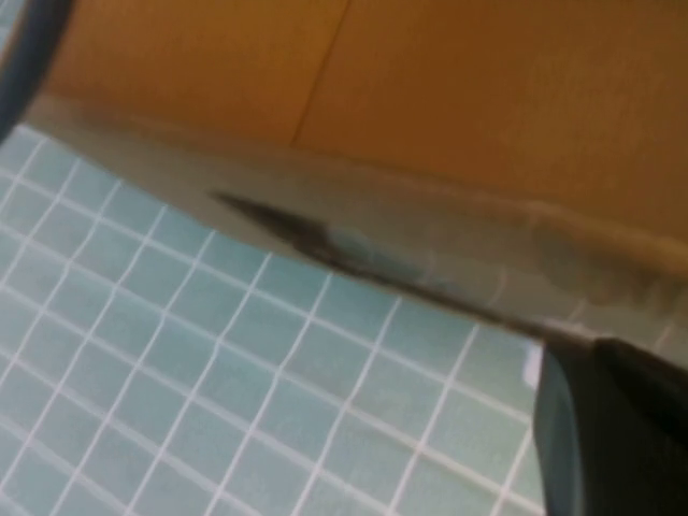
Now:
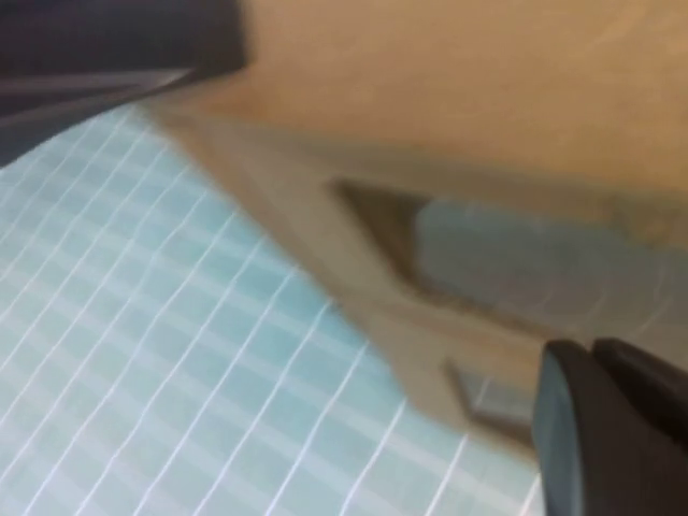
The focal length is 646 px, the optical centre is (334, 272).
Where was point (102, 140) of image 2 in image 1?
out of view
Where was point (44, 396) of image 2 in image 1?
out of view
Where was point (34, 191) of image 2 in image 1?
out of view
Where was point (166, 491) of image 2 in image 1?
[137, 281]
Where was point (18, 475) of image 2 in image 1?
out of view
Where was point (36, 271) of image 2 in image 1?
out of view
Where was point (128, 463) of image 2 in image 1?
[90, 260]
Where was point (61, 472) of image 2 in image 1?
[15, 276]
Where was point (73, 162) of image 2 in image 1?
out of view
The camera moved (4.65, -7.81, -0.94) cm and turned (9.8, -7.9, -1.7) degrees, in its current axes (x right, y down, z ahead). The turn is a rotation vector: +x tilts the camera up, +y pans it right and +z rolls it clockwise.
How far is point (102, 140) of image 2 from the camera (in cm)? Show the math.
Same point in image 1: out of view, so can't triangulate
Depth by eye ≈ 76.9 cm
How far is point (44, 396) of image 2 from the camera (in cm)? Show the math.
Same point in image 1: out of view, so can't triangulate
Depth by eye ≈ 58.6 cm
